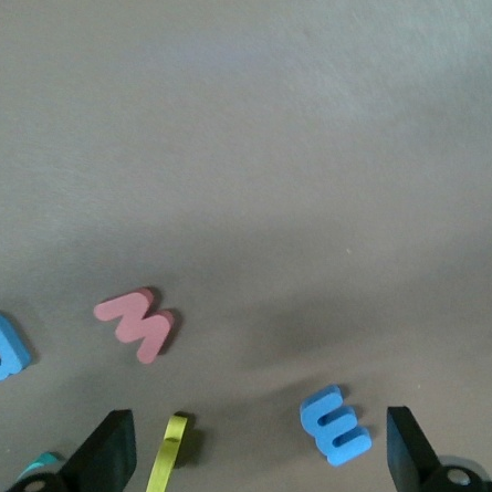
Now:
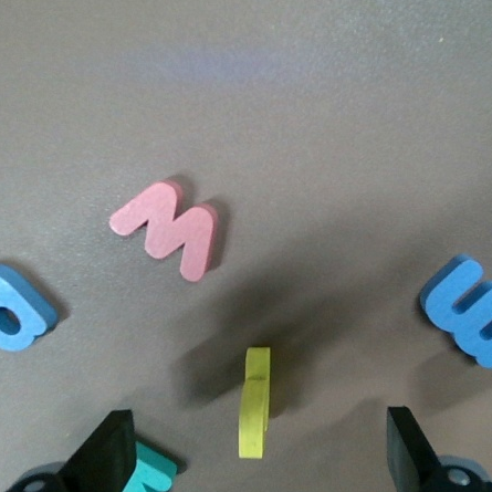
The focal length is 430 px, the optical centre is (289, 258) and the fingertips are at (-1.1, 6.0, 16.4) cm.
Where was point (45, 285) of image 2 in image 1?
[29, 337]
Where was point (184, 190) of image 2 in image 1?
[154, 298]
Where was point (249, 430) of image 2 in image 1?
[157, 479]
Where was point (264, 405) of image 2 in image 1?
[172, 461]
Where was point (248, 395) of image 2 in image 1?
[162, 452]
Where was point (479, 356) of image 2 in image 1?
[329, 456]
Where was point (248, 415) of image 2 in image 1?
[159, 467]
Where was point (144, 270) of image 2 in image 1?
[110, 346]
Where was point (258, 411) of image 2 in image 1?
[167, 466]
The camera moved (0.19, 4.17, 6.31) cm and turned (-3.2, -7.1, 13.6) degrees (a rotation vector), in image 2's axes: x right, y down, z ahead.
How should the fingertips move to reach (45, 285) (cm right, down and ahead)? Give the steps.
Match in image 1: (29, 337)
Lens distortion: small
Corrected for the turn = (29, 337) rotated by (3.2, 7.1, -13.6) degrees = (120, 357)
Disparity in x = 120 − 45 = 75 px
Pixels from centre = 120 − 289 = -169 px
Depth = (focal length × move right − pixels from centre × move ahead) ÷ disparity = (430 × 0.19 − (-169) × 6.31) ÷ 75 = (81.7 − (-1066.39)) ÷ 75 = 1148.09 ÷ 75 = 15.3 cm
Right of the camera = (x − centre x) × depth ÷ focal length = (45 − 289) × 15.3 ÷ 430 = -8.7 cm
Down from the camera = (y − centre y) × depth ÷ focal length = (285 − 258) × 15.3 ÷ 430 = 1.0 cm
From the fingertips = (right, down, depth) − fingertips = (-8.7, 1.0, 15.3) − (-1.1, 6.0, 16.4) = (-7.6, -5.0, -1.1) cm
Would the fingertips close on that exact spot? no
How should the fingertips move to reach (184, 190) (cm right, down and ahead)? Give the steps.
Match in image 1: (154, 298)
Lens distortion: small
Corrected for the turn = (154, 298) rotated by (3.2, 7.1, -13.6) degrees = (221, 297)
Disparity in y = 297 − 190 = 107 px
Pixels from centre = 297 − 258 = 39 px
Depth = (focal length × move down − pixels from centre × move ahead) ÷ disparity = (430 × 4.17 − 39 × 6.31) ÷ 107 = (1793.1 − 246.09) ÷ 107 = 1547.01 ÷ 107 = 14.5 cm
Right of the camera = (x − centre x) × depth ÷ focal length = (184 − 289) × 14.5 ÷ 430 = -3.5 cm
Down from the camera = (y − centre y) × depth ÷ focal length = (190 − 258) × 14.5 ÷ 430 = -2.3 cm
From the fingertips = (right, down, depth) − fingertips = (-3.5, -2.3, 14.5) − (-1.1, 6.0, 16.4) = (-2.4, -8.3, -1.9) cm
Would the fingertips close on that exact spot? no
